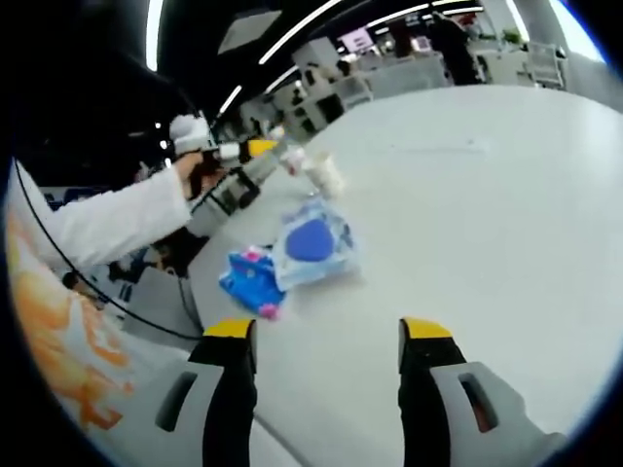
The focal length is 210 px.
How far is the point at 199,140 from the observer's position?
28.3cm

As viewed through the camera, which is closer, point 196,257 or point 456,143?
point 456,143

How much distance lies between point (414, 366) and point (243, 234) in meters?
0.537

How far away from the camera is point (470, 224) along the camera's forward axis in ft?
0.702

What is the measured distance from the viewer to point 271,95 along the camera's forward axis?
155.21 inches

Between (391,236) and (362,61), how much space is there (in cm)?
373.3

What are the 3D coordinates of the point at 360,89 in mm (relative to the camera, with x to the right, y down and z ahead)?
(512, -1835, 2249)

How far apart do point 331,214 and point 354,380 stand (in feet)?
0.898

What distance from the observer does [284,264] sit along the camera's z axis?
293 millimetres

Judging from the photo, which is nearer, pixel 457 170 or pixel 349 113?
pixel 457 170

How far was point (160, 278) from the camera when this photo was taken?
0.445 metres

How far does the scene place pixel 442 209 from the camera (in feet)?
0.838

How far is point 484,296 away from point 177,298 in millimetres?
620

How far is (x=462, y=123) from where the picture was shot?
1.236 ft

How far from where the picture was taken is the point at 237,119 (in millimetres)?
4136

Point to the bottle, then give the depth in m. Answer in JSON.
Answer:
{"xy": [295, 158], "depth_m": 0.422}

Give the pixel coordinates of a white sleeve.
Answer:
(107, 220)

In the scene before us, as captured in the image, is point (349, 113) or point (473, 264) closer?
point (473, 264)

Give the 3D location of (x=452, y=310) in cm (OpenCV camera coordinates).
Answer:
(13.0, 8.3, 16.4)
